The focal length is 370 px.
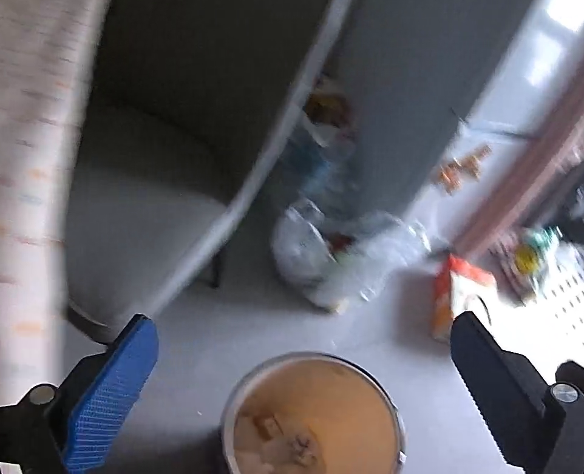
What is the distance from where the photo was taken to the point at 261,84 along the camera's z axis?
0.53 metres

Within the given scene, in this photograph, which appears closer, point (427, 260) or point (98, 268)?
point (98, 268)

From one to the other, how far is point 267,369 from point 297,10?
49.4 centimetres

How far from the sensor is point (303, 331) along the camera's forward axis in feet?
3.22

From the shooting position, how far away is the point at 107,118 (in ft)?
2.08

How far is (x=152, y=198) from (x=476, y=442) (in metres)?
1.06

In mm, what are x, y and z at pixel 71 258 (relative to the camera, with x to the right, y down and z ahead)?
(-298, 34, 444)

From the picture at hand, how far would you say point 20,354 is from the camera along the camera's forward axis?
0.382 feet

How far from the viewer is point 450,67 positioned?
2.474 feet

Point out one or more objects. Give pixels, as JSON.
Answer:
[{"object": "round bin", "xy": [236, 423]}]

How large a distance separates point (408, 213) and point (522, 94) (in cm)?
44.8

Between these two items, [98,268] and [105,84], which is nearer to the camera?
[98,268]

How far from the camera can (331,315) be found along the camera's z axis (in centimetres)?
104.2

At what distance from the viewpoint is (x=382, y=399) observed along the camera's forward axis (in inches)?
18.82

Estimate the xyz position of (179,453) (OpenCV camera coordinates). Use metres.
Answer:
(-0.246, 0.475, 0.693)

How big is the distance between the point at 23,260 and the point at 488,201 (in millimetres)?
1299

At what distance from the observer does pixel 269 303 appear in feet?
3.30

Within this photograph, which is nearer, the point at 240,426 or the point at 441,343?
the point at 240,426
